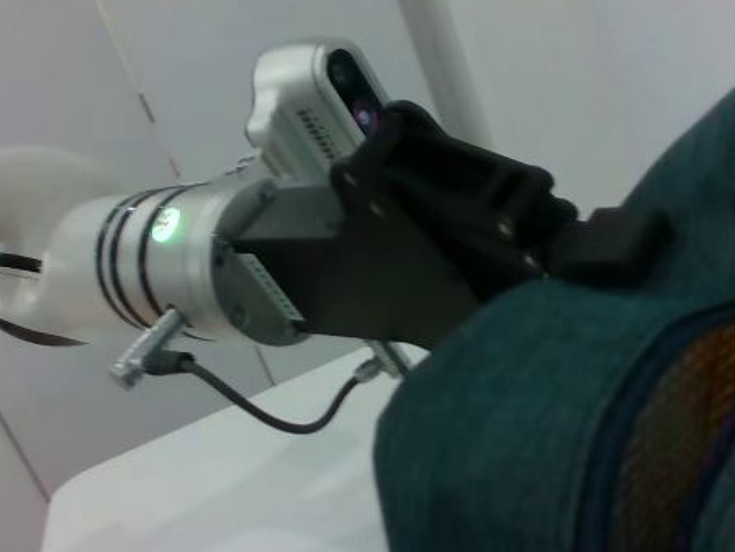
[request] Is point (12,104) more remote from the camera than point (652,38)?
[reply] yes
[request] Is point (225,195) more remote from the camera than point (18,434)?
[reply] no
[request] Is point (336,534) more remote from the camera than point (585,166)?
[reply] no
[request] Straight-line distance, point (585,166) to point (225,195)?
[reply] 773 millimeters
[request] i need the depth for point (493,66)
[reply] 1191 millimeters
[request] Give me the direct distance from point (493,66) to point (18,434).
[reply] 876 millimeters
